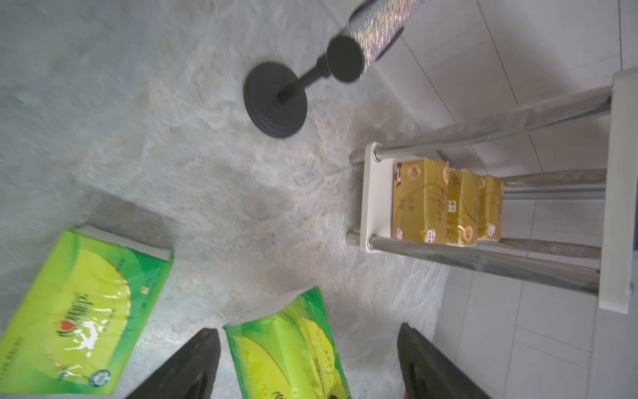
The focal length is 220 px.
In this camera frame, is the green pack seen at x=282, y=352 above or below where the gripper is pointing, i.e. should it move up or down?
a) down b) up
a
Should the hand be moved left or right to match up with the separate gold box seen at x=422, y=178?
a) left b) right
b
Would the gripper still be short of the separate gold box seen at x=422, y=178 after advancing 200 mm in the direction it points?
a) Yes b) No
a
The gripper needs to line up with the green pack seen at x=282, y=352; what side-to-side move does that take?
a) left by 21 mm b) right by 21 mm
a
In this picture, how far from the camera is the green pack seen at x=282, y=352?
a) 802 mm b) 370 mm c) 170 mm d) 78 mm
c
